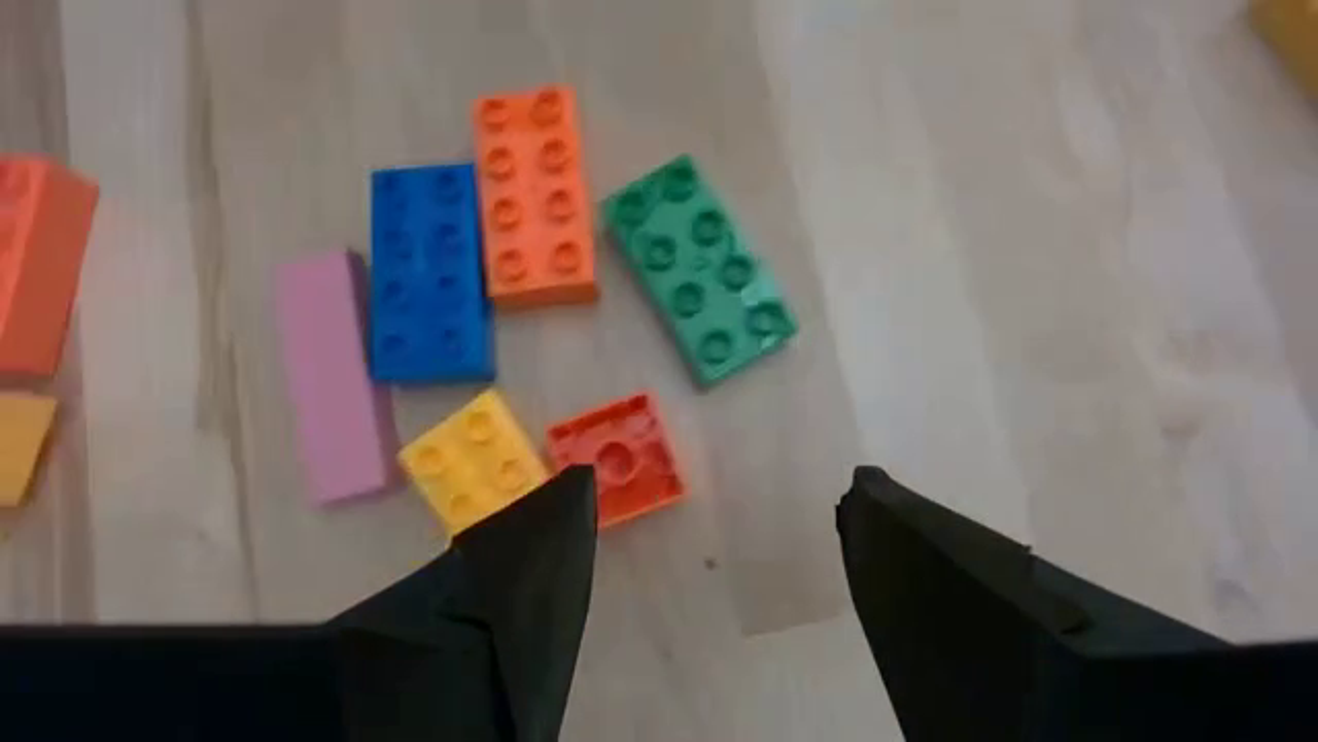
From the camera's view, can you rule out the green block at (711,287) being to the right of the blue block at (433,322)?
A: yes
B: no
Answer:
B
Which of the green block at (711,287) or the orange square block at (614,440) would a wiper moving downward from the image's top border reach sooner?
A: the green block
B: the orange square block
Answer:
A
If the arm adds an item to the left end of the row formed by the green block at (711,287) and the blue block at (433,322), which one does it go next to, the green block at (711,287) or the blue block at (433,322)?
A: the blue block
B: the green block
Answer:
A
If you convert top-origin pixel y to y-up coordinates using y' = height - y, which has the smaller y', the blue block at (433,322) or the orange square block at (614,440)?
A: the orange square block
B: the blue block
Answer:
A
